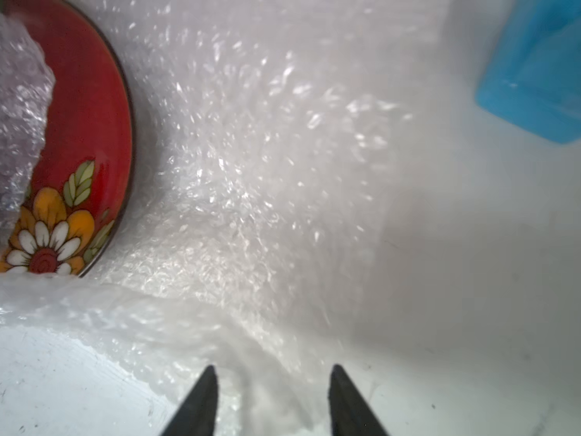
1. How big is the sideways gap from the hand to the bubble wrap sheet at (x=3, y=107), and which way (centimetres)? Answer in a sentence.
I need to move sideways to line up with the bubble wrap sheet at (x=3, y=107), and the move is 15.4 centimetres to the left.
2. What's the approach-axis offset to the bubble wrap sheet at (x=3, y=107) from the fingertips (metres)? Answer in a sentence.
The remaining forward travel before the fingers are even with the bubble wrap sheet at (x=3, y=107) is 0.096 metres.
